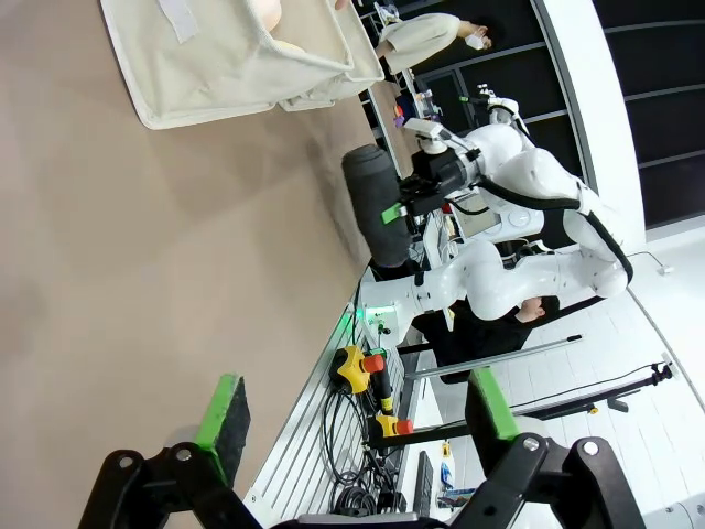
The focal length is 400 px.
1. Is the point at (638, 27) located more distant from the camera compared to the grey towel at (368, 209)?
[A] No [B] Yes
B
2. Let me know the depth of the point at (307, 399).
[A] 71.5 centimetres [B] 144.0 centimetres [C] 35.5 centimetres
A
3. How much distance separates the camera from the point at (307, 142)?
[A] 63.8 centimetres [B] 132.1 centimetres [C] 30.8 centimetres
A
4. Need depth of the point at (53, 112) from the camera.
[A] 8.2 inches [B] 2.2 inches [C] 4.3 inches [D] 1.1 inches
A
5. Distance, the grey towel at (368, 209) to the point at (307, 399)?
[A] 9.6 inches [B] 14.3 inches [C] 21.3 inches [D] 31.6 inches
B
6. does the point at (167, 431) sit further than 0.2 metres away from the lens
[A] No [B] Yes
B
